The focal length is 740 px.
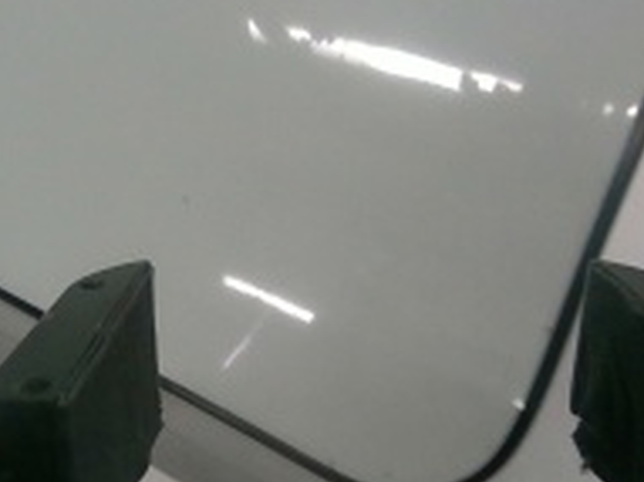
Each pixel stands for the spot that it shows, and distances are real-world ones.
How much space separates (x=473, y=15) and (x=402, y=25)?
1.7 cm

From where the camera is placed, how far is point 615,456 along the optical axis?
0.09 m

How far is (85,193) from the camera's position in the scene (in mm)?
206

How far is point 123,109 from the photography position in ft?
0.68

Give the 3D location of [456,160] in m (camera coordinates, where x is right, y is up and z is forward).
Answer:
(0.031, 0.018, 0.169)

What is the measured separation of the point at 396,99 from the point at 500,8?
0.102 feet

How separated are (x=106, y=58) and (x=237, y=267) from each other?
0.08 metres

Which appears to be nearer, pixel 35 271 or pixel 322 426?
pixel 322 426

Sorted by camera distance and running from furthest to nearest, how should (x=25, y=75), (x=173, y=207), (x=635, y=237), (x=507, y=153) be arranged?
(x=635, y=237) → (x=25, y=75) → (x=173, y=207) → (x=507, y=153)

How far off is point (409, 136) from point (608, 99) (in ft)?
0.14

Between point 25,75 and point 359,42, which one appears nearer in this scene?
point 359,42

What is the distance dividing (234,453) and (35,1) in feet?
0.49

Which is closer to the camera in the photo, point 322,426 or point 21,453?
point 21,453

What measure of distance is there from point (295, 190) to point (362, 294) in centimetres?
3.2

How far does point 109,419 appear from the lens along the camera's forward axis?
7.9 centimetres

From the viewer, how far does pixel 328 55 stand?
0.18 m

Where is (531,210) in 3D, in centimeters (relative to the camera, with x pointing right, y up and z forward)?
(4.5, 0.6, 16.1)

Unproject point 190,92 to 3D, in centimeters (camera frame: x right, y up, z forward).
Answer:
(-3.6, 4.0, 19.9)

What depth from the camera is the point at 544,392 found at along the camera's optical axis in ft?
0.51

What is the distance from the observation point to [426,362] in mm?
164

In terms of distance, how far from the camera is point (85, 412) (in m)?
0.07

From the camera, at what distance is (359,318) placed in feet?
0.56

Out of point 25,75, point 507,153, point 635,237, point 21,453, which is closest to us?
point 21,453
